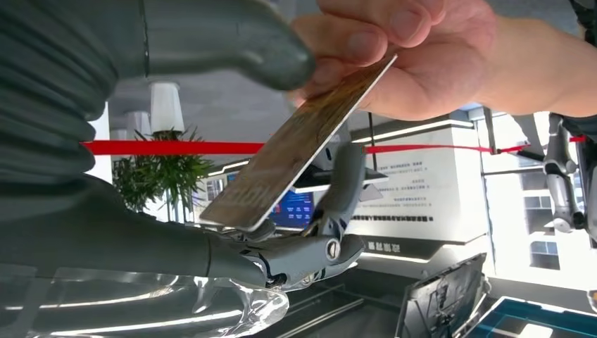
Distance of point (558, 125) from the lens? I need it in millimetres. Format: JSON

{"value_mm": 1577}

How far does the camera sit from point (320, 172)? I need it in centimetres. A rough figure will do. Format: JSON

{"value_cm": 112}

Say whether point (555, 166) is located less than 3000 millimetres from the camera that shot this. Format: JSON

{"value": true}

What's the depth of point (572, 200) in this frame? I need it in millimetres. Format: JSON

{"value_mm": 1521}

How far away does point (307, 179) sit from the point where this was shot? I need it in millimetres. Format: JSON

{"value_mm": 1100}

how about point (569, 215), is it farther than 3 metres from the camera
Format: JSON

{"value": false}

